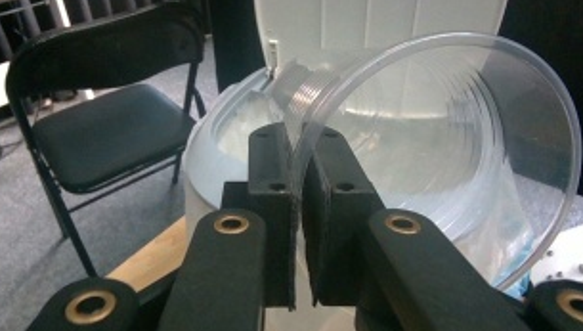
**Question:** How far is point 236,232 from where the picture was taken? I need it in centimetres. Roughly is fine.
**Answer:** 7

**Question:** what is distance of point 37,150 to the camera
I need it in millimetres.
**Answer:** 871

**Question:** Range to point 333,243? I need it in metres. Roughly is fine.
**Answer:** 0.08

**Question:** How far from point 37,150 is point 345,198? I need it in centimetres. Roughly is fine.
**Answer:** 98

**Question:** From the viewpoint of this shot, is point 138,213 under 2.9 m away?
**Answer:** yep

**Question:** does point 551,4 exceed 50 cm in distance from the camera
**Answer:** yep

